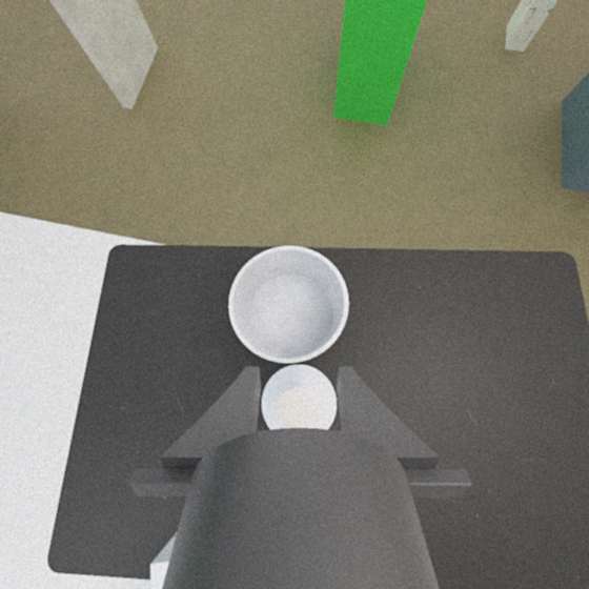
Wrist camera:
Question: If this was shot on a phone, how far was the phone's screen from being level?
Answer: 15°.

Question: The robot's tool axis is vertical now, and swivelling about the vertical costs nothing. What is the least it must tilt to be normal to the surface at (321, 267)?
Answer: 85°.

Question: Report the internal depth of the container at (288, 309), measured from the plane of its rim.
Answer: 7.5 cm.

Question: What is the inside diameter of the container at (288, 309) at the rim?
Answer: 12.8 cm.

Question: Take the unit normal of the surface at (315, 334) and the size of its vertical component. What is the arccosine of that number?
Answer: 0°.

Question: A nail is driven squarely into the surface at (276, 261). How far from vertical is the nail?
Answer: 85°.

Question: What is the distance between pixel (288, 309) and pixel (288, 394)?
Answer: 20.5 cm.

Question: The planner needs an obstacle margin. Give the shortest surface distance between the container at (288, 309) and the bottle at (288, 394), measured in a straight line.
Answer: 0.4 cm.

